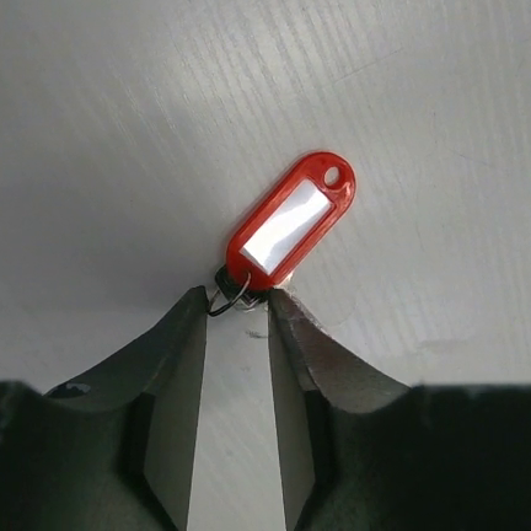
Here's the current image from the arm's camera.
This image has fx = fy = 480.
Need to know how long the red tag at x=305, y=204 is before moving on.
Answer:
around 2.0 in
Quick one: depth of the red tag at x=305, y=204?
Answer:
around 5.8 in
